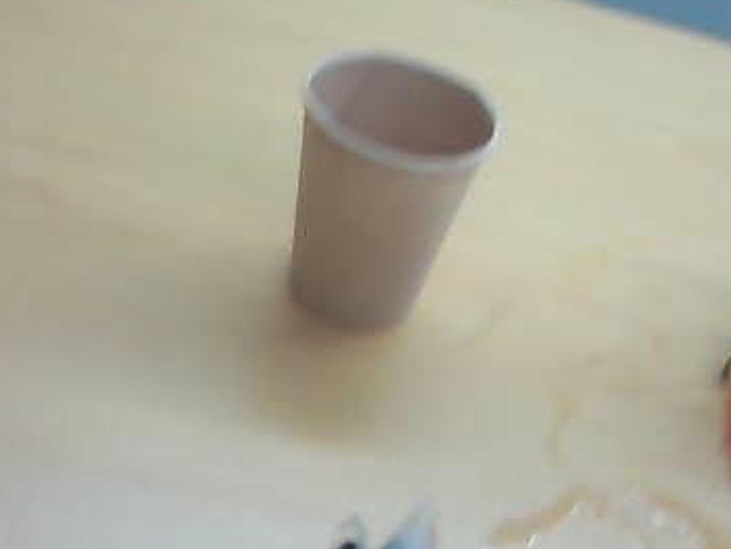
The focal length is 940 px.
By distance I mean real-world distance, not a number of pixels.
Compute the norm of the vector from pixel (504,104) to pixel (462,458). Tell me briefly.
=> roughly 27.1 centimetres
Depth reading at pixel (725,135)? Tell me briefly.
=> Approximately 58.4 centimetres.
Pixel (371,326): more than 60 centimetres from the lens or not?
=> no
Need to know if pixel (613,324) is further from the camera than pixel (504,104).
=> no
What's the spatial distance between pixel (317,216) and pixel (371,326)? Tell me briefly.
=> Roughly 5.7 centimetres.
